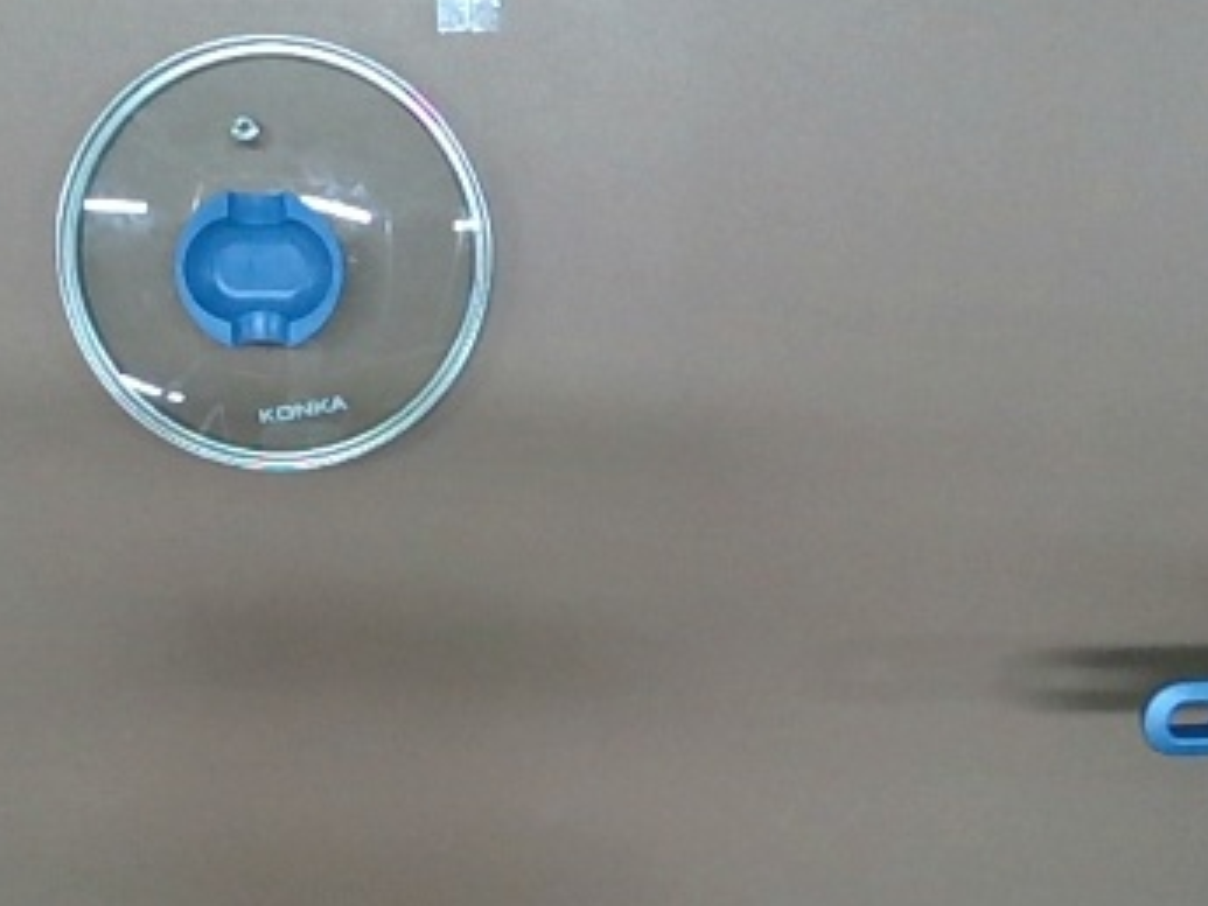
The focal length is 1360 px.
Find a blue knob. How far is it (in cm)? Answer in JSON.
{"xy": [260, 253], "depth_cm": 48.8}
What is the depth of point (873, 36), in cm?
52.6
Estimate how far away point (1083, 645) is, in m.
0.588
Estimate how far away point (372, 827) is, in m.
0.601
